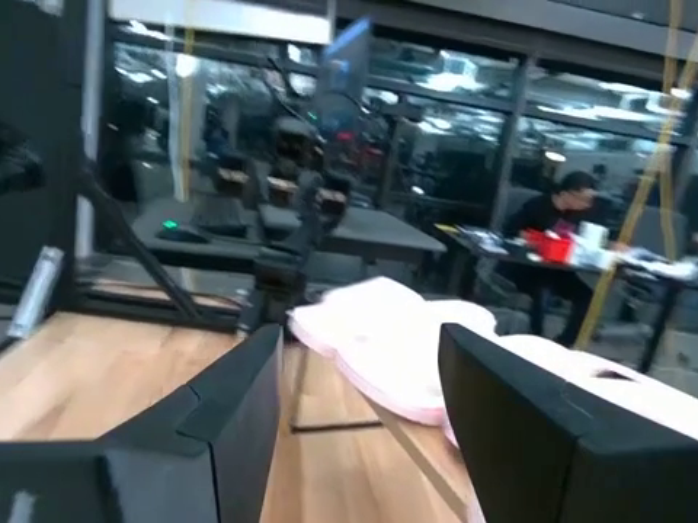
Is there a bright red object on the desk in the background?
Yes, there is.
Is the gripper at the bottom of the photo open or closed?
The gripper is open.
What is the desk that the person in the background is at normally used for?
Working at
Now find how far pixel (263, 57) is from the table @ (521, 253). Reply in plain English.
2.11 m or so.
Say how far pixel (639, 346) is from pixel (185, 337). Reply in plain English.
Estimated: 3.95 m.
